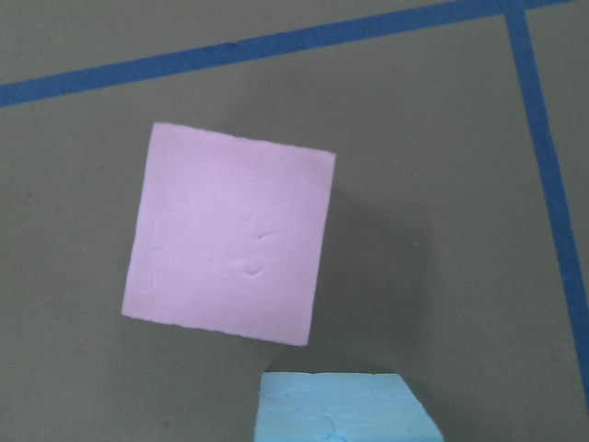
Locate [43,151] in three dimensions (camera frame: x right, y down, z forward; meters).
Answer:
(-0.113, -0.032, 0.192)

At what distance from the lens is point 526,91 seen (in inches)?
7.85

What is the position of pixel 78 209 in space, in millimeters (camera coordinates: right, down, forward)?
(-97, -6, 192)

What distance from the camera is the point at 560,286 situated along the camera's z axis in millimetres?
198

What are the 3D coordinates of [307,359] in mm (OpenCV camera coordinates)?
(6, 62, 194)

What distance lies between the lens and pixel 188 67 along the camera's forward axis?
0.20m

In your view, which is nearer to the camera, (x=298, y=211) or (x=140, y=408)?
(x=298, y=211)

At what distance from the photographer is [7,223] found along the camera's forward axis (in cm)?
19.1

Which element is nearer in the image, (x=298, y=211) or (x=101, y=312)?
(x=298, y=211)

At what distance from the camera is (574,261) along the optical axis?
199 millimetres

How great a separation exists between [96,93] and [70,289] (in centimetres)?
8.9

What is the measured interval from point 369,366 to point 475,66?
0.483 feet

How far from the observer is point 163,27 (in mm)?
195

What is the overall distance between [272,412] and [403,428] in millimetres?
45

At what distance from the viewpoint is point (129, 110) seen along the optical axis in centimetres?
19.4

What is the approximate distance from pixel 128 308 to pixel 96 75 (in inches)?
4.61

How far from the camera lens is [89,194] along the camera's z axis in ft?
0.63

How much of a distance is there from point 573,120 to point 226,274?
0.18 meters

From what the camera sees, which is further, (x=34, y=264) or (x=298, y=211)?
(x=34, y=264)

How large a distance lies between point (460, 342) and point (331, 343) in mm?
59

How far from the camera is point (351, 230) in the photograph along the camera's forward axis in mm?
196
